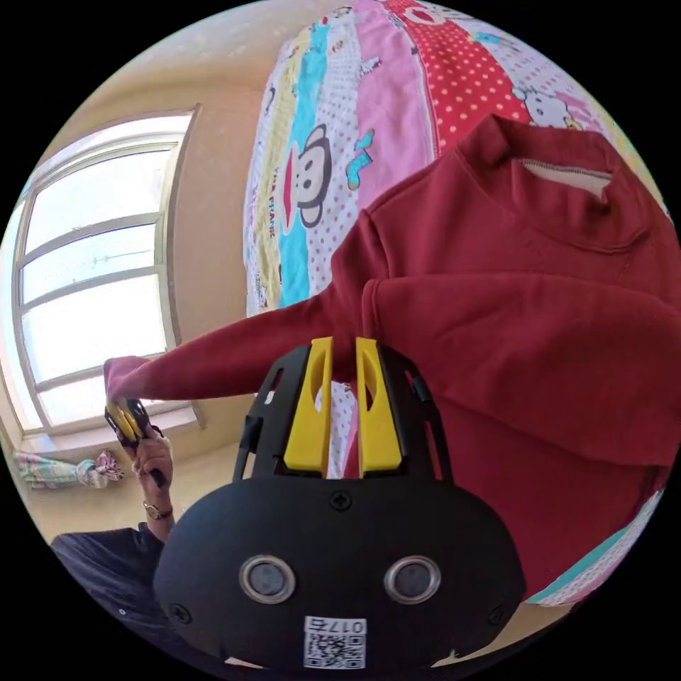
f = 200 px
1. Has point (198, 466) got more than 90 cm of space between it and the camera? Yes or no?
Yes
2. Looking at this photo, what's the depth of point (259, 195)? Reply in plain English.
The estimated depth of point (259, 195) from the camera is 45.7 cm.
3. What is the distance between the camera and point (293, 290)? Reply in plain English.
The camera sees point (293, 290) at a depth of 41.1 cm.
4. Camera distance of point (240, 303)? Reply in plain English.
From the viewpoint of this photo, point (240, 303) is 110.9 cm away.
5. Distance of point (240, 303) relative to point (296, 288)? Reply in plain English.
Between point (296, 288) and point (240, 303), the distance is 88.6 cm.
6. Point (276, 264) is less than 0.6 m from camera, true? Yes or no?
Yes
